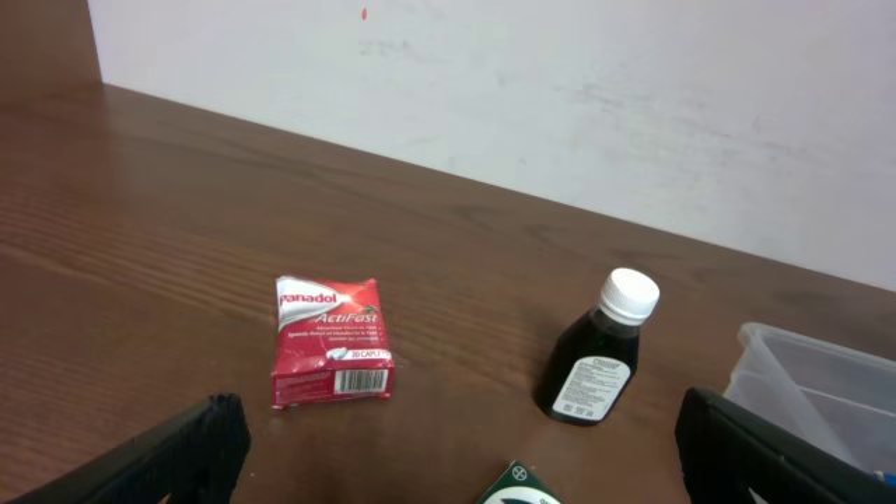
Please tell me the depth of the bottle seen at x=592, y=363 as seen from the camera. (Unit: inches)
It's about 10.9 inches away.

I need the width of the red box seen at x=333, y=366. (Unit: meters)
Just about 0.065 meters.

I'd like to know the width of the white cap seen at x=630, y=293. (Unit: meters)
Looks like 0.030 meters.

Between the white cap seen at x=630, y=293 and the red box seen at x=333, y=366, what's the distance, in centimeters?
I get 17.5 centimeters.

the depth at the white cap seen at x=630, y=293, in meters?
It's roughly 0.255 meters from the lens.

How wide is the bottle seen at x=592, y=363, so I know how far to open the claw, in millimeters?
Around 46 millimeters, I'd say.

